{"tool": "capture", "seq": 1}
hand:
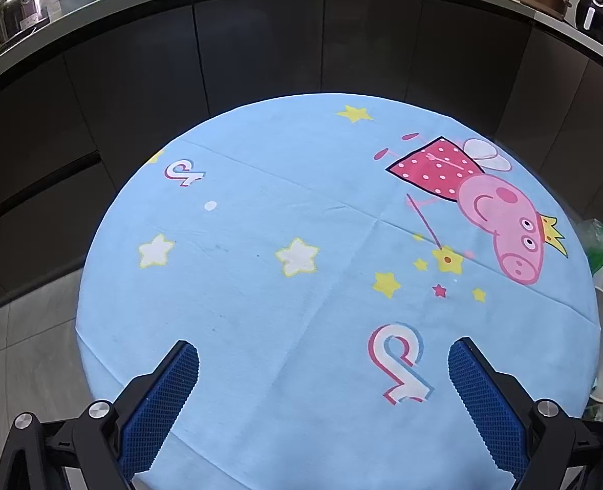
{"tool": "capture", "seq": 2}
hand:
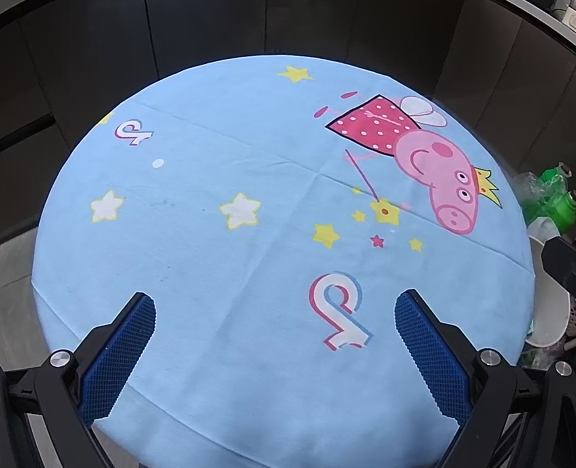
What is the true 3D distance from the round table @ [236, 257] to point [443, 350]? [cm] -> 18.7
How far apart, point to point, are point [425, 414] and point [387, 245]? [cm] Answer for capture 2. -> 14.7
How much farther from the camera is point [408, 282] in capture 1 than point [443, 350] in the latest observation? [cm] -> 17.3
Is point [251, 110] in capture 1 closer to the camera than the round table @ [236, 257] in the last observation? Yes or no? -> No.
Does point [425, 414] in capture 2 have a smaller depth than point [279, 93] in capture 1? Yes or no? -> Yes.
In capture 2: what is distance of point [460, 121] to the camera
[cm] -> 132.4
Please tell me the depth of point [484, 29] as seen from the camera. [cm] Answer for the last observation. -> 91.6
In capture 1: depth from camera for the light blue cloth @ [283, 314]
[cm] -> 23.5
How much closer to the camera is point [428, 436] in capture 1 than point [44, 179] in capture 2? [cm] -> 56.2
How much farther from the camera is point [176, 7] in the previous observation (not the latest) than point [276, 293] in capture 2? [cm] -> 30.9
